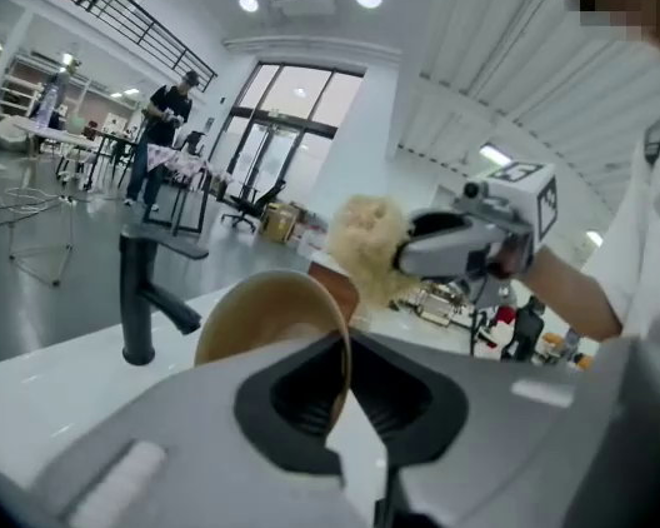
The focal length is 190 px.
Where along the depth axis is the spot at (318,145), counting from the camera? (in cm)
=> Somewhere near 396.1 centimetres.
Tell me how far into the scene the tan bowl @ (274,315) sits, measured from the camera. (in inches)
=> The camera is 5.4 inches from the tan bowl @ (274,315).
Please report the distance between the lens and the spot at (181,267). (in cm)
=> Approximately 129.1 centimetres.
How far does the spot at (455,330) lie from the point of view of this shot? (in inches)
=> Somewhere near 138.1 inches.
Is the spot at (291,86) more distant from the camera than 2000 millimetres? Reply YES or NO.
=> YES
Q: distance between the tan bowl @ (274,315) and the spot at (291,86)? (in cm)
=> Around 616.7 centimetres.
